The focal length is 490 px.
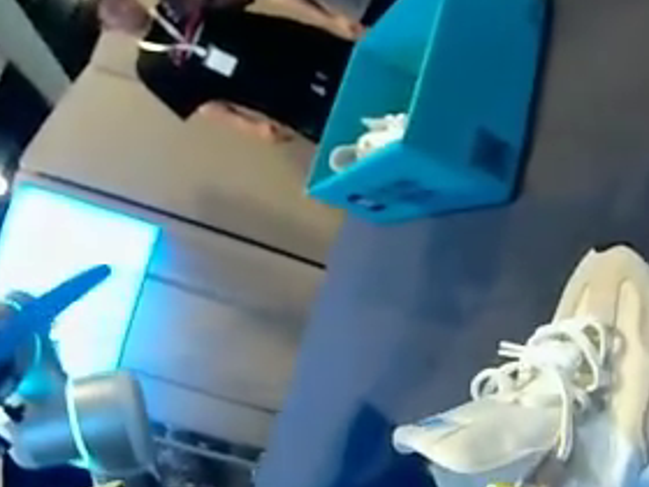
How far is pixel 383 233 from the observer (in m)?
0.813

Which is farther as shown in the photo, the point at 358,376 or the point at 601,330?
the point at 358,376

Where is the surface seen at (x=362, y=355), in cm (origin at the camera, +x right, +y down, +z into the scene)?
(5.8, 16.7, 71.5)

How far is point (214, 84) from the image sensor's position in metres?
1.823

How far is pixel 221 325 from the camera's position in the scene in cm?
203.7

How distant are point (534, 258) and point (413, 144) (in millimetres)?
157

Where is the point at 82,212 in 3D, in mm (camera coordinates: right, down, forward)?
(-979, -153, 1816)

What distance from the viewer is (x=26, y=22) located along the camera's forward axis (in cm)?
461.4

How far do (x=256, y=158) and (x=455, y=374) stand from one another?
5.998ft

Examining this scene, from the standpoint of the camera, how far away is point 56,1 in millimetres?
4663

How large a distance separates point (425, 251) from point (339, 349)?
262mm

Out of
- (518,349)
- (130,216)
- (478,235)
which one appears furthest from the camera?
(130,216)

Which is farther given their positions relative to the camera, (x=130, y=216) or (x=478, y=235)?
(x=130, y=216)

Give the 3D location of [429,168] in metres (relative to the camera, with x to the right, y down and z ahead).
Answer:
(0.109, -0.080, 0.495)

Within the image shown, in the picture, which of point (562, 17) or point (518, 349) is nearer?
point (518, 349)

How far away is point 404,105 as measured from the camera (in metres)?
0.854

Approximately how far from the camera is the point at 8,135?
15.482ft

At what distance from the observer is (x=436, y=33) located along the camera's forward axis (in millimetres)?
475

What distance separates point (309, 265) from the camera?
7.050ft

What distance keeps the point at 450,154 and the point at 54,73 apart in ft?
18.868

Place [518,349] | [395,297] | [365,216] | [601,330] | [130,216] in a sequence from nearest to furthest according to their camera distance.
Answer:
[601,330] → [518,349] → [395,297] → [365,216] → [130,216]

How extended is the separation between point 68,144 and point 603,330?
7.040ft

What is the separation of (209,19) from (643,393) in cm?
191.2
